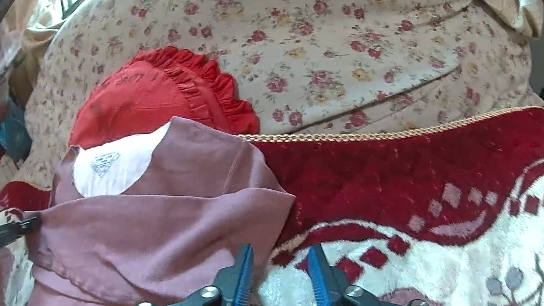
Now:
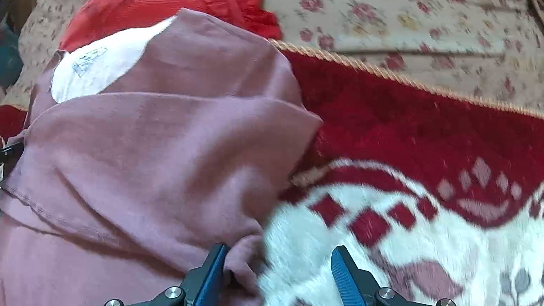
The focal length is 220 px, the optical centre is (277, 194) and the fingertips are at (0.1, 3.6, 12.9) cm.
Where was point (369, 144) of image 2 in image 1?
[339, 205]
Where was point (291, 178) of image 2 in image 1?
[280, 246]
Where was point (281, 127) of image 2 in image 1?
[263, 209]
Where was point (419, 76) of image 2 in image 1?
[381, 124]
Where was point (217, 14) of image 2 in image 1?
[200, 116]
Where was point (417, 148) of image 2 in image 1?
[383, 195]
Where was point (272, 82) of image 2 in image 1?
[252, 173]
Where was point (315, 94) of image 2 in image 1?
[287, 173]
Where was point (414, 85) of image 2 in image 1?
[372, 138]
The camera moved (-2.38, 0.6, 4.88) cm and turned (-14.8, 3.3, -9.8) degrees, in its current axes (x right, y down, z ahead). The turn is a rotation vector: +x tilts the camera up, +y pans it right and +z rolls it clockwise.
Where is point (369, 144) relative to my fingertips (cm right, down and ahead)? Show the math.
Same point in image 1: (339, 205)
Lens distortion: too large to triangulate
Depth by eye ≈ 17.1 cm
Right of the camera ≈ 7.8 cm
Down from the camera ≈ -4.2 cm
Offset = (right, down, depth) − fingertips = (7.8, -4.2, 17.1) − (0.1, 3.6, 12.9) = (7.7, -7.8, 4.2) cm
Between the fingers? no
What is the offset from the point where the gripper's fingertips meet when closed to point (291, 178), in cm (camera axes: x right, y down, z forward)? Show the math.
Same point in image 1: (280, 246)
Lens distortion: small
With the camera's turn undone = (280, 246) rotated by (14.8, -3.3, 9.8) degrees = (264, 187)
Shift in x = 264 − 291 = -27 px
Pixels from centre = 264 − 277 = -13 px
Depth = (focal length × move right − pixels from centre × move ahead) / shift = (220 × (-2.38) − (-13) × 4.88) / (-27) = (-523.6 − (-63.44)) / (-27) = -460.16 / (-27) = 17.0 cm
Right of the camera = (x − centre x) × depth / focal length = (291 − 277) × 17.0 / 220 = 1.1 cm
Down from the camera = (y − centre y) × depth / focal length = (178 − 194) × 17.0 / 220 = -1.2 cm
Offset = (right, down, depth) − fingertips = (1.1, -1.2, 17.0) − (0.1, 3.6, 12.9) = (1.0, -4.8, 4.1) cm
Between the fingers? no
